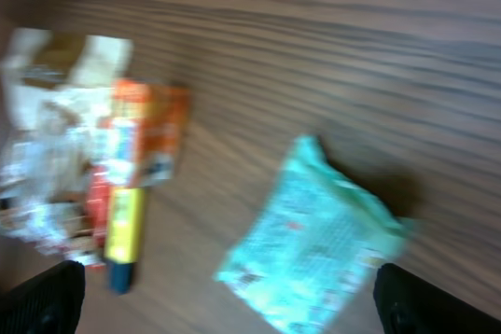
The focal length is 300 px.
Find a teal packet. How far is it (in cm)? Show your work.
Pixel: (326, 233)
Edge pixels: (265, 208), (353, 294)
Size in pixels = √((353 − 265)² + (294 − 208)²) = 123 px
Real size ≈ 6.8 cm
Distance = focal length × real size ÷ size in pixels = 300 × 6.8 ÷ 123 = 16.6 cm
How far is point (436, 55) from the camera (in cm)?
15.9
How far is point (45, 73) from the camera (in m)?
0.28
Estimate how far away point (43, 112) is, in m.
0.28
